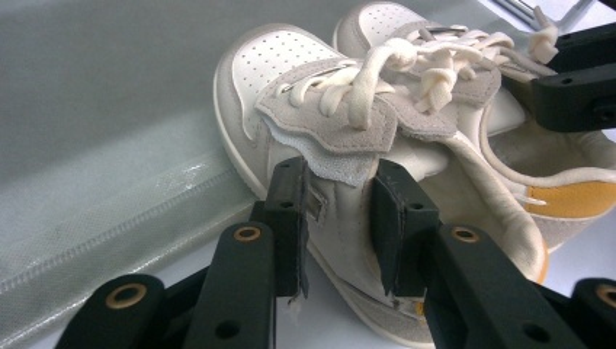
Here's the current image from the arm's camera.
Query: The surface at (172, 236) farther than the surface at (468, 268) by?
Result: approx. 86 mm
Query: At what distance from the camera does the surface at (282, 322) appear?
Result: approx. 137 mm
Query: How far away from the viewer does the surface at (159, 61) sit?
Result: approx. 204 mm
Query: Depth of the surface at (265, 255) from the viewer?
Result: approx. 65 mm
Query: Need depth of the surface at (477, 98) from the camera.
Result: approx. 107 mm
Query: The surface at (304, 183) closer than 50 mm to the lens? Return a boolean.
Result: false
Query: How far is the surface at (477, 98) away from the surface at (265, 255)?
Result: approx. 90 mm
